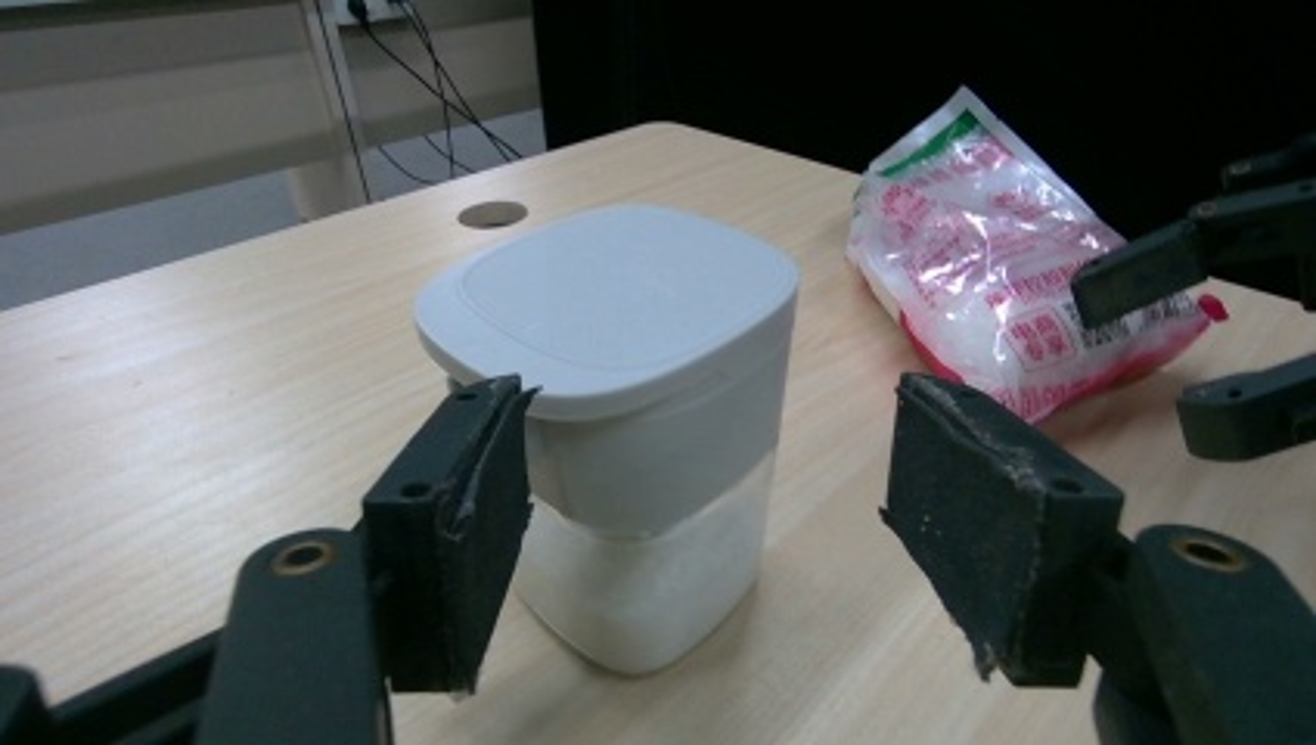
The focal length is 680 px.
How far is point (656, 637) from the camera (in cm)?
19.1
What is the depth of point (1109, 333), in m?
0.28
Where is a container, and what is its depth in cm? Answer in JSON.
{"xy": [622, 451], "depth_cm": 14.6}
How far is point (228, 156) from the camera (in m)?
1.44
